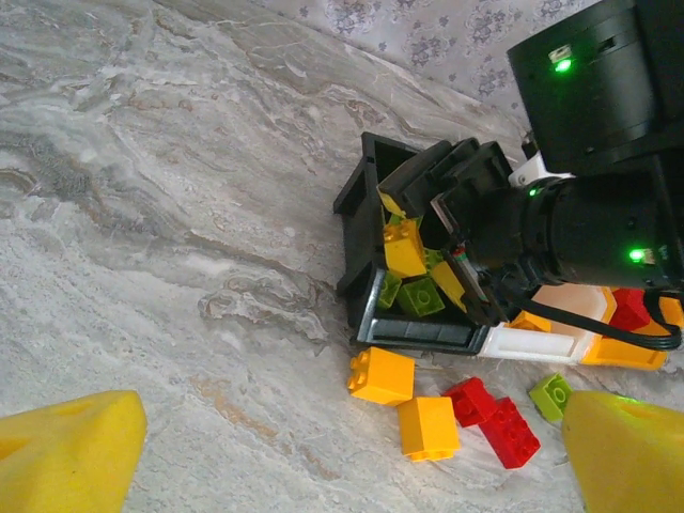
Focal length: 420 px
d(the white bin at [534, 344], the orange brick at [404, 248]) = 16 cm
the orange brick at [404, 248] real width = 3 cm
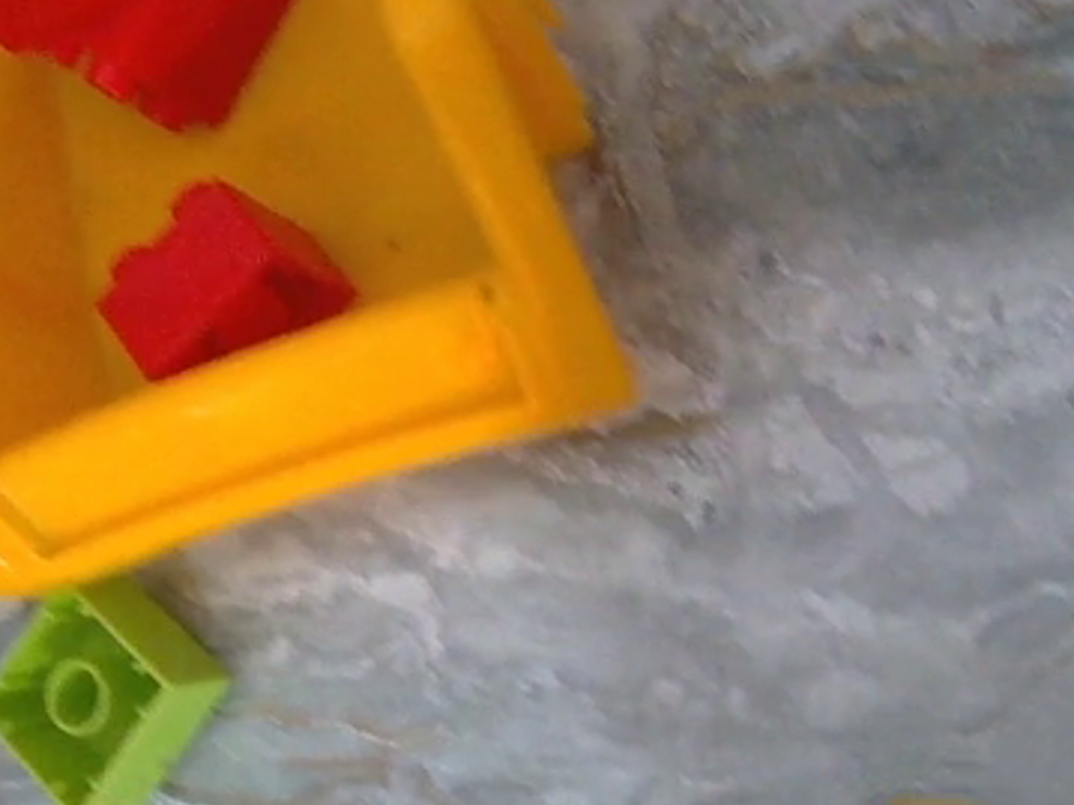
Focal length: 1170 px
the green lego at [100, 692] real width = 4 cm
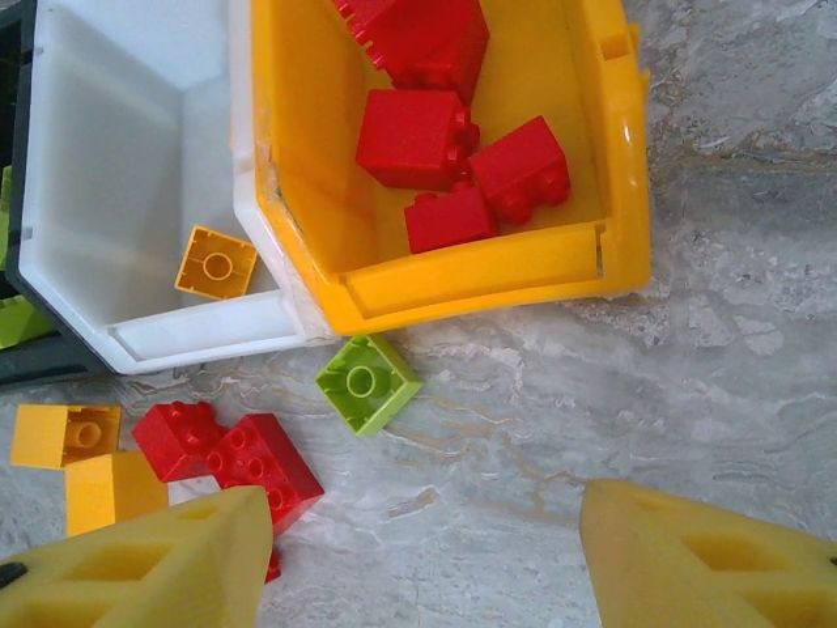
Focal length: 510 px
the upturned green lego at [368, 380] real width = 4 cm
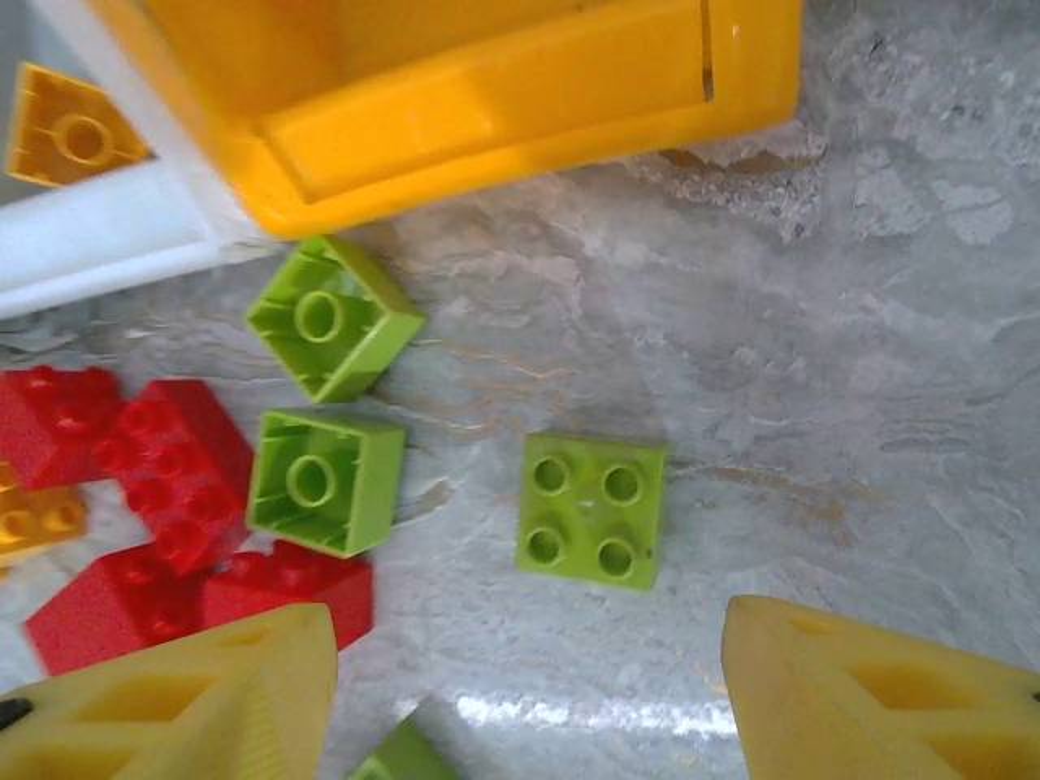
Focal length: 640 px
the lone four-stud brick at [592, 511] real width = 3 cm
